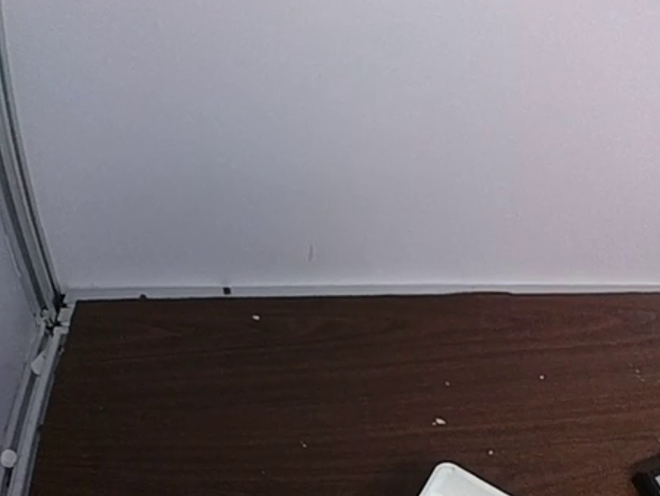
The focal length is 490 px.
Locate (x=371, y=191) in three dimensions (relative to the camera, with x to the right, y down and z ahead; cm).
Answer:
(4.3, -5.8, 50.5)

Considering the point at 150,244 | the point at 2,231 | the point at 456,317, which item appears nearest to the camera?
the point at 2,231

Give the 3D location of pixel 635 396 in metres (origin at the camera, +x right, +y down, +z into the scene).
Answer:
(0.343, 0.159, 0.462)

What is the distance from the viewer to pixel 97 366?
426mm

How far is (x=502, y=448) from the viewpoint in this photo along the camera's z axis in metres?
0.40

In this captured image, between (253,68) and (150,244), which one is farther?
(150,244)

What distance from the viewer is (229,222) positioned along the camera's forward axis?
1.638 feet

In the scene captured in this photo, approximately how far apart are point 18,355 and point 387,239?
16.03 inches

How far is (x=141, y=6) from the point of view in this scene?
1.188 ft

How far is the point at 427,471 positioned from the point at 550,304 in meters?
0.31

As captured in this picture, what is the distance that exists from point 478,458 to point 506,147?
1.038 ft

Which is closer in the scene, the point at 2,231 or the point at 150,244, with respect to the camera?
the point at 2,231

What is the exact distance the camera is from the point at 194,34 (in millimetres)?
386

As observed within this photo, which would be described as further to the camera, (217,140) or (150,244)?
(150,244)

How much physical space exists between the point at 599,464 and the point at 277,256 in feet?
1.29

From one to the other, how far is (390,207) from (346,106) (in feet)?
0.41

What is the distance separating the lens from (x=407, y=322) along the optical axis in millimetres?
525

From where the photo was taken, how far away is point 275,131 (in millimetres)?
452

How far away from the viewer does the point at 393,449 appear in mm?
392

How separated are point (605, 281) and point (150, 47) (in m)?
0.65

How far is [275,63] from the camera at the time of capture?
1.358 ft

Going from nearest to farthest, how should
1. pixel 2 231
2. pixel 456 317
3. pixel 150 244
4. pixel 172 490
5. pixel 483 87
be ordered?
pixel 172 490 < pixel 2 231 < pixel 483 87 < pixel 150 244 < pixel 456 317

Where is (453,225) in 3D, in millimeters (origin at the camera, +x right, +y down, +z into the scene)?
(139, -27, 545)
